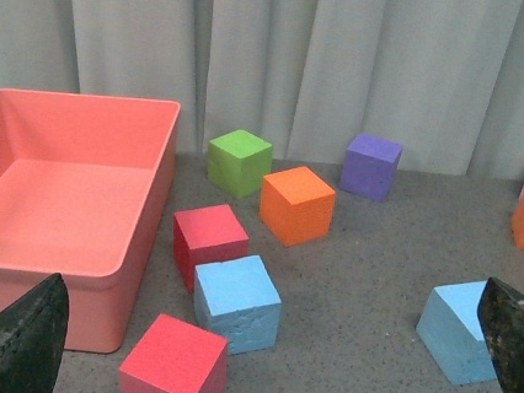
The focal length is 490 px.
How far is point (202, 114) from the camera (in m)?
0.708
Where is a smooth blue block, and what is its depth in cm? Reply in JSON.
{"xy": [238, 300], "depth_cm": 40.5}
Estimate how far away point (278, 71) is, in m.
0.665
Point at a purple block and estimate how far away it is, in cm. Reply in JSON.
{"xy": [370, 156], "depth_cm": 62.1}
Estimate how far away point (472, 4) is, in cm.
58.3
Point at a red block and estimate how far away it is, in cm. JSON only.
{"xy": [174, 371], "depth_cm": 34.1}
